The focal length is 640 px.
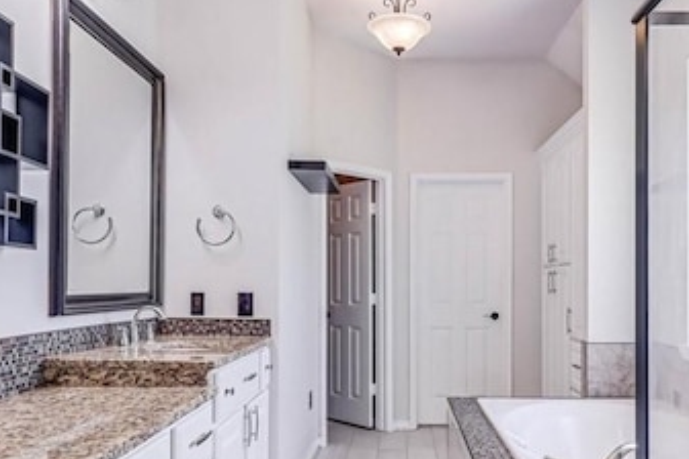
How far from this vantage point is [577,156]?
3817 mm

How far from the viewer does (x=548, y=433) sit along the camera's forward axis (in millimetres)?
3022

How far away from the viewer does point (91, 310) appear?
2.43 meters

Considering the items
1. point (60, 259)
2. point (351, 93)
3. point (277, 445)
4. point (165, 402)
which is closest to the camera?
point (165, 402)

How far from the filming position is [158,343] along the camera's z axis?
9.08 feet

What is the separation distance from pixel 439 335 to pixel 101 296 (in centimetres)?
297

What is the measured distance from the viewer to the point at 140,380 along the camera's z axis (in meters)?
2.07

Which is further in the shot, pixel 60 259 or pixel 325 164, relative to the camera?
pixel 325 164

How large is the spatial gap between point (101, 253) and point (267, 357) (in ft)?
2.77

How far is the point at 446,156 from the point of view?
500 cm

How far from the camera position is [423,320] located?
4.94m

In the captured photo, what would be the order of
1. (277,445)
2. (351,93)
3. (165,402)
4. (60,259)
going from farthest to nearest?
(351,93)
(277,445)
(60,259)
(165,402)

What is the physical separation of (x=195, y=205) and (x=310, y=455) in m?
1.75

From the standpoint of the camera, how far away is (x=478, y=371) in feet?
15.9

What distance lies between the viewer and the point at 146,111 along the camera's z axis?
304 cm

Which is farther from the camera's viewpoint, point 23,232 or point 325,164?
point 325,164

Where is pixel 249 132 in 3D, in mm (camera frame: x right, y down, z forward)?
(-442, -451, 3180)

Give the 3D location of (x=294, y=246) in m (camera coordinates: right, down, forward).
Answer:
(-0.26, 0.10, 3.55)

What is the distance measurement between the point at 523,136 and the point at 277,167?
2522mm

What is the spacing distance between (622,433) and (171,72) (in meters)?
2.78

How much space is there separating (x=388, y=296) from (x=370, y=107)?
1.40 metres

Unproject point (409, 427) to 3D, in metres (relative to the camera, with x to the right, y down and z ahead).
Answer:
(0.50, 1.52, 4.79)
